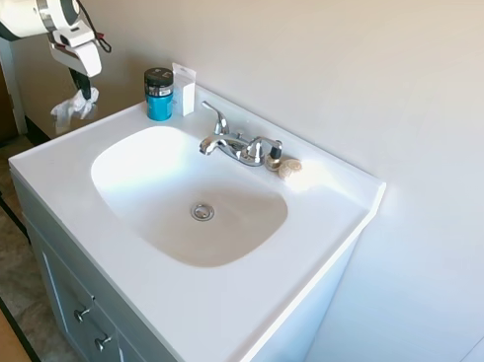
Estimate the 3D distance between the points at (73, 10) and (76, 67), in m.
0.177
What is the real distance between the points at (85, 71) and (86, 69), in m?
0.013
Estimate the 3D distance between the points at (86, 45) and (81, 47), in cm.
1.3
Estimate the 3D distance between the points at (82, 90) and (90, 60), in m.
0.136
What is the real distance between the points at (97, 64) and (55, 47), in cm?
16.4
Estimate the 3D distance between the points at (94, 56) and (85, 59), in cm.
2.3
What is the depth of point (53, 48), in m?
1.017
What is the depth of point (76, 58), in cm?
93.3
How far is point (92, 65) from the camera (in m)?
0.916
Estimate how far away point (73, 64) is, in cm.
96.1
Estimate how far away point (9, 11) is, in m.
0.775
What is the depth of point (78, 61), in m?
0.928
